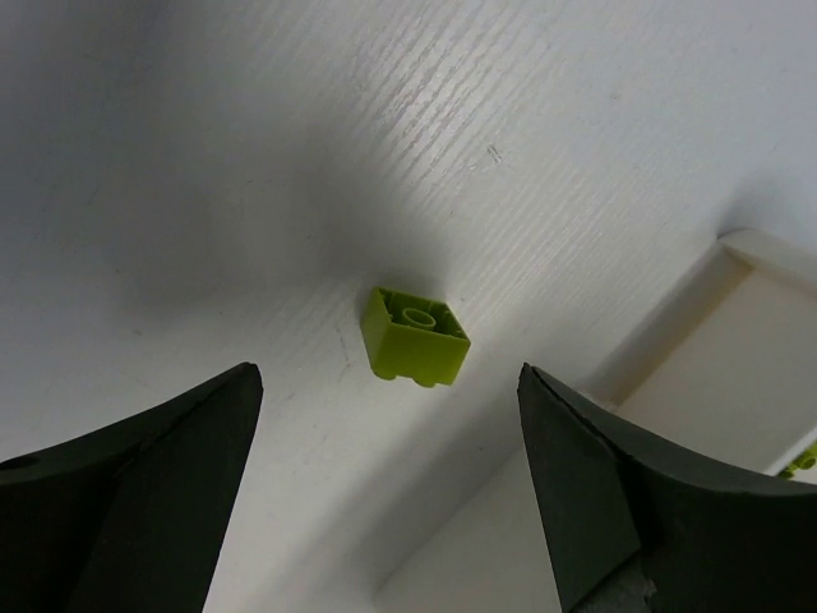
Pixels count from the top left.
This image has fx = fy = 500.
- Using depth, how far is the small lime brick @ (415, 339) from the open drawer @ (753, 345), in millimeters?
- ~140 millimeters
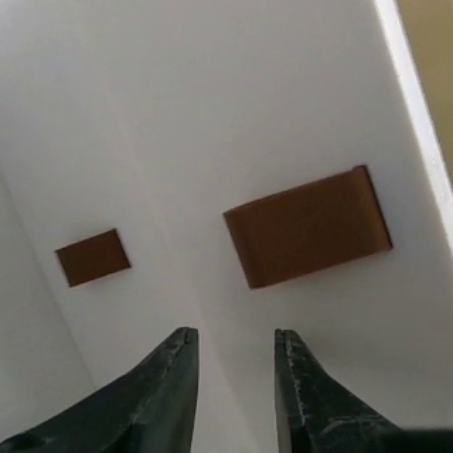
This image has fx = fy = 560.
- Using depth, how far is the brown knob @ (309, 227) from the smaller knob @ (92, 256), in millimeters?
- ~134 millimeters
